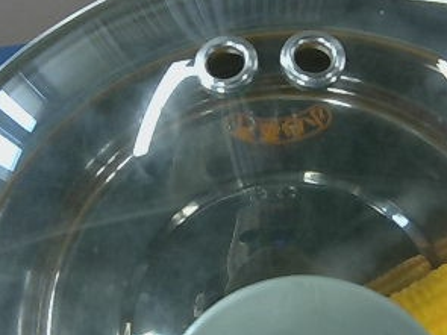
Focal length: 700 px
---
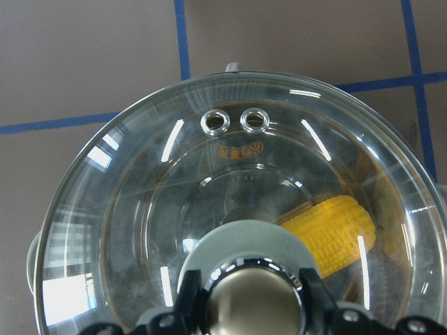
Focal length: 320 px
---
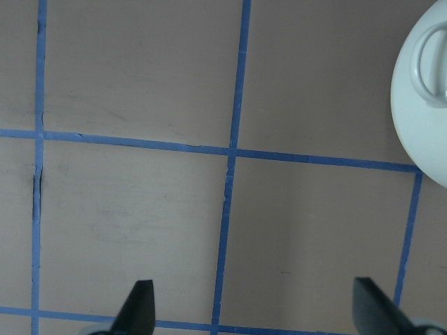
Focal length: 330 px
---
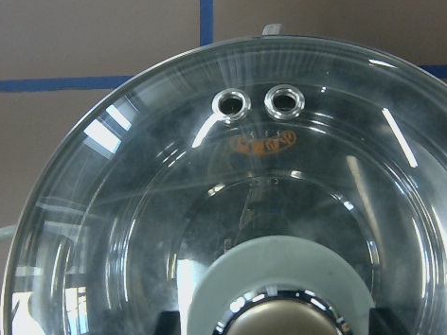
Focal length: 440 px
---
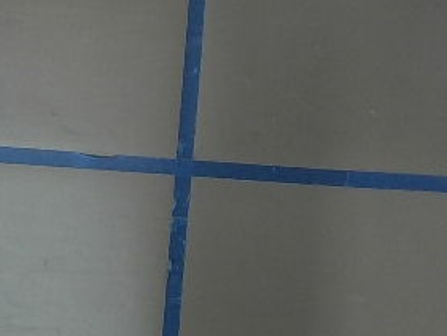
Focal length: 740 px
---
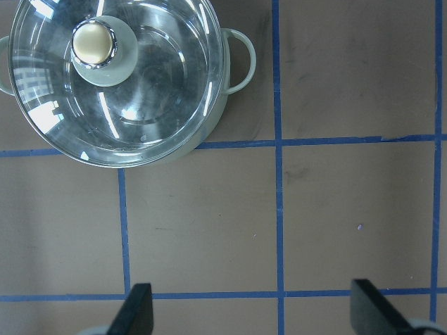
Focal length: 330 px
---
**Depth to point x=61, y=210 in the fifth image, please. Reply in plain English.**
About 0.437 metres from the camera.

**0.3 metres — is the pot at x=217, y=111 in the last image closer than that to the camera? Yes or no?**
No.

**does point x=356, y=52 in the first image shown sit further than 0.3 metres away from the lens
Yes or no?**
No.

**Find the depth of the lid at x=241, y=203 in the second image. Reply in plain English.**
Approximately 0.280 metres.

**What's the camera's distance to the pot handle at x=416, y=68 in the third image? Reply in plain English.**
The pot handle at x=416, y=68 in the third image sits about 0.277 metres away.

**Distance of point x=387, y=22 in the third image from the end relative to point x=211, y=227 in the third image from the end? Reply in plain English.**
approx 0.211 metres

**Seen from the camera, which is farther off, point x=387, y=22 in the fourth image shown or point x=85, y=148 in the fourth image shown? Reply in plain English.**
Point x=387, y=22 in the fourth image shown is more distant.

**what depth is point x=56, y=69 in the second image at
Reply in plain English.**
Its depth is about 0.357 metres.

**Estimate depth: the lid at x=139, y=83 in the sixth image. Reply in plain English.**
That's 0.408 metres.

